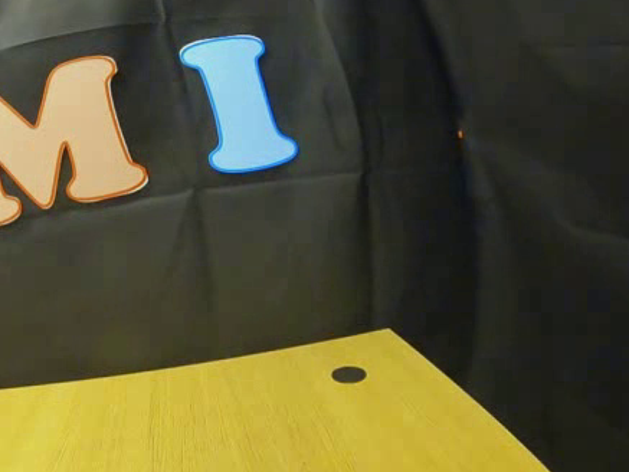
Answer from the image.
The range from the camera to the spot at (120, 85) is 69.7 centimeters.
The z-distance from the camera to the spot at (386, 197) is 87.2 centimeters.
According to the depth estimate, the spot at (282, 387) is 58.5 centimeters from the camera.
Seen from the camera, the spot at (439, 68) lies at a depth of 91.2 centimeters.
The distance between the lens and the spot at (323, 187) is 82.4 centimeters.
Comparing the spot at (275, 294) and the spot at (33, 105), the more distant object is the spot at (275, 294).
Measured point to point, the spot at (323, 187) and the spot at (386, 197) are 12.7 centimeters apart.
